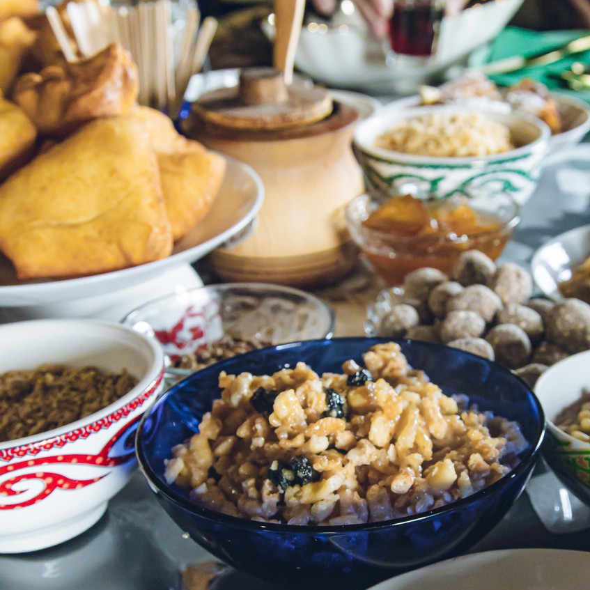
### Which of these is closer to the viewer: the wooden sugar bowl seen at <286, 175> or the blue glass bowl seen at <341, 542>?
blue glass bowl

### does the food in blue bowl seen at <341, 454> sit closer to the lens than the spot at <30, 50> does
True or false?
true

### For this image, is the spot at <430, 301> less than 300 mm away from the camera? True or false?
false

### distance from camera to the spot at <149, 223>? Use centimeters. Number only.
64.9

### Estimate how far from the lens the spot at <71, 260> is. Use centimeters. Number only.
64.6

